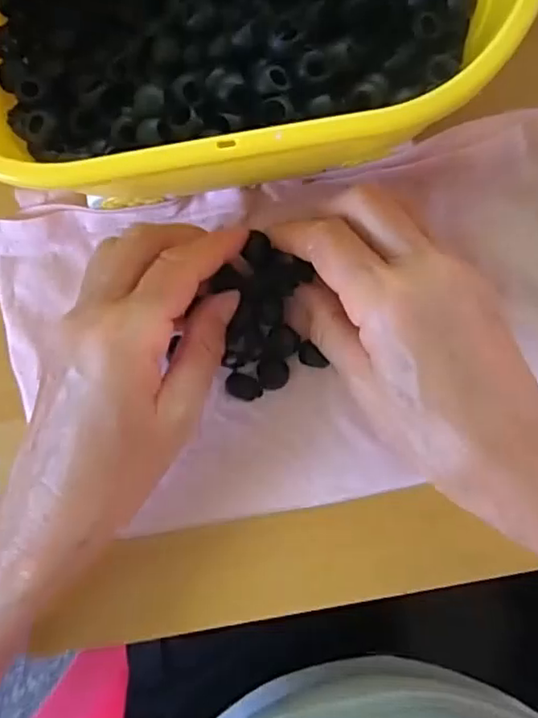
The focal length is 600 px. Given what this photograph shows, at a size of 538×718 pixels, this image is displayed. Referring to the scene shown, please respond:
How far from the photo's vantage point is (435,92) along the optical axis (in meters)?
0.181

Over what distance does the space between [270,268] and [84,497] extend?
0.126 metres

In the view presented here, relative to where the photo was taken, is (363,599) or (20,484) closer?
(20,484)

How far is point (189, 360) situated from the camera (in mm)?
244

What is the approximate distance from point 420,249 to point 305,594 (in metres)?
0.182

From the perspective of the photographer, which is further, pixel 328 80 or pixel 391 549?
pixel 391 549

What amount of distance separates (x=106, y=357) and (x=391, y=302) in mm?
103

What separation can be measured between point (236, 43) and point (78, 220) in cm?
11.1

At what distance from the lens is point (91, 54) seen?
0.270 metres

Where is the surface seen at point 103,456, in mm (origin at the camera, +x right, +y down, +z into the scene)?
(-59, 33, 219)

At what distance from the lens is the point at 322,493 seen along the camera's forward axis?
294 millimetres

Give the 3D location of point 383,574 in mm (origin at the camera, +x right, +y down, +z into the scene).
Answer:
(55, 101, 301)

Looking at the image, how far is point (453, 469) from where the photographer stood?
22.0 centimetres

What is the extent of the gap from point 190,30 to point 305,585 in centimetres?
26.0

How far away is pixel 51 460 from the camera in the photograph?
222 millimetres

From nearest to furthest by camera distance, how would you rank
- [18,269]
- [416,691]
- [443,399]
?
[443,399] → [18,269] → [416,691]

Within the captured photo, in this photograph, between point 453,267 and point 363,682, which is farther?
point 363,682

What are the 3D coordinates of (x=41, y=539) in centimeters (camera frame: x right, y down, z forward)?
(-8.1, 6.3, 22.2)

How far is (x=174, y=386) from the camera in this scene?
23.8cm

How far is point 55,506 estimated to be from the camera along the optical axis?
0.221 meters

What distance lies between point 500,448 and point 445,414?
0.074ft

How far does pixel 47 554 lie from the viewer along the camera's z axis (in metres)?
0.223

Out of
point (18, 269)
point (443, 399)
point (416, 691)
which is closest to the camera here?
point (443, 399)
